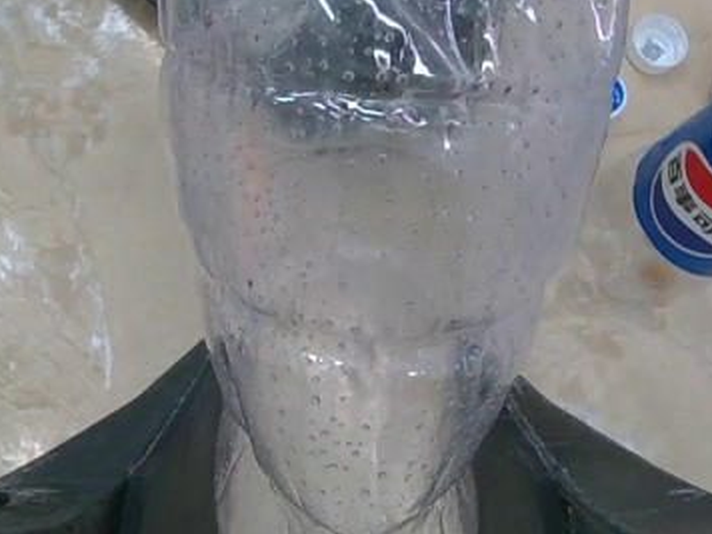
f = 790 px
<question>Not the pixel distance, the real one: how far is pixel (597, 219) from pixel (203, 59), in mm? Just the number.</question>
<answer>346</answer>
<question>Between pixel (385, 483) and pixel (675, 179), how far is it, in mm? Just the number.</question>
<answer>244</answer>
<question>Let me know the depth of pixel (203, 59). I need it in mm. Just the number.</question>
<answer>80</answer>
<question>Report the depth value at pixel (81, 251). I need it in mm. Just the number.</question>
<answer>365</answer>
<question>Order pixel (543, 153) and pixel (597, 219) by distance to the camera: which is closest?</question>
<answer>pixel (543, 153)</answer>
